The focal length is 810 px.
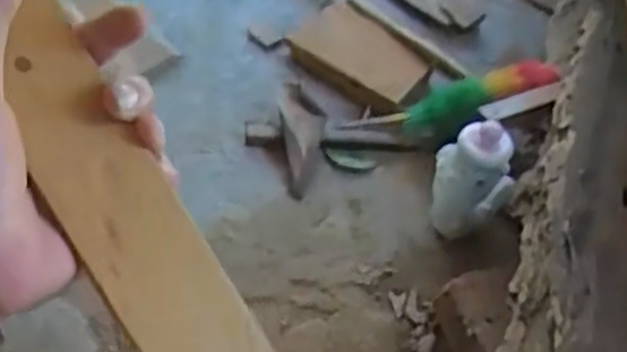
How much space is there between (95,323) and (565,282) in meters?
0.684

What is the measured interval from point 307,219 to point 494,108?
36.0 centimetres

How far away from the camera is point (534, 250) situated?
1.157 m

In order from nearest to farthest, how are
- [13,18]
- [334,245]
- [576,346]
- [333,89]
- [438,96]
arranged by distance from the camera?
1. [13,18]
2. [576,346]
3. [334,245]
4. [438,96]
5. [333,89]

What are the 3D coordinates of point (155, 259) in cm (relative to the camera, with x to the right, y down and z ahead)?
(-5.9, 3.2, 30.4)

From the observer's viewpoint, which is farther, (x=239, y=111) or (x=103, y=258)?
(x=239, y=111)

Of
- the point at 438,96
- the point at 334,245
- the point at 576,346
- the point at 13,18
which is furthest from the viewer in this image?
the point at 438,96

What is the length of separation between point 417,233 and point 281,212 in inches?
9.09

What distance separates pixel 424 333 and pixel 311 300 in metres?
0.181

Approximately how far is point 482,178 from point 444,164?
75 mm

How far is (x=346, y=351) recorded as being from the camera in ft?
4.028

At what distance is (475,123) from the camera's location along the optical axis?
4.107 ft

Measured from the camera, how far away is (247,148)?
1495 mm

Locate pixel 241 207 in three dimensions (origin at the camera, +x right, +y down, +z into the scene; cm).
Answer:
(-12.2, 5.4, 137.0)

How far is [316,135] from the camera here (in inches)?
59.28

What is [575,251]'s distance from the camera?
41.60 inches

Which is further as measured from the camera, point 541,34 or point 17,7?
point 541,34

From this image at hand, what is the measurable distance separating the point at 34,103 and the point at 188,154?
1136mm

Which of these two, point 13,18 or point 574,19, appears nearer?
point 13,18

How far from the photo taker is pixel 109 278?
297mm

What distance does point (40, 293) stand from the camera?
0.284 m

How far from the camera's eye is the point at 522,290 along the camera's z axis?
1.091 m

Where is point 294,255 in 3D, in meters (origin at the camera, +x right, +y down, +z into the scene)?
(-0.030, 0.128, 1.306)
